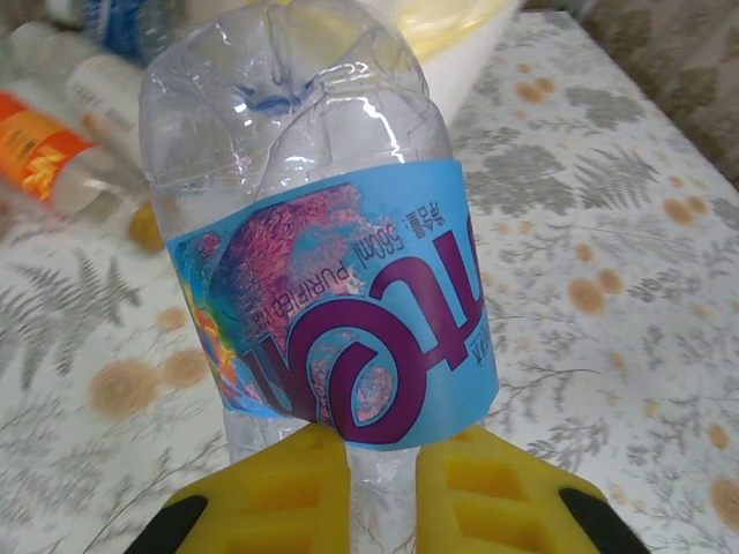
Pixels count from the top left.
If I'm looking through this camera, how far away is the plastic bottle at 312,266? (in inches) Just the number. 3.0
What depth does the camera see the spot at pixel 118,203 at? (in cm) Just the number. 34.9
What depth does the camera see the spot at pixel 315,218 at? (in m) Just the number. 0.076
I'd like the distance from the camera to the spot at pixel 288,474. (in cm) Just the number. 7.1
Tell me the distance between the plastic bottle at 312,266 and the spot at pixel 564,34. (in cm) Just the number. 79.5
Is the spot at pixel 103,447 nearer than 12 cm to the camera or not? no
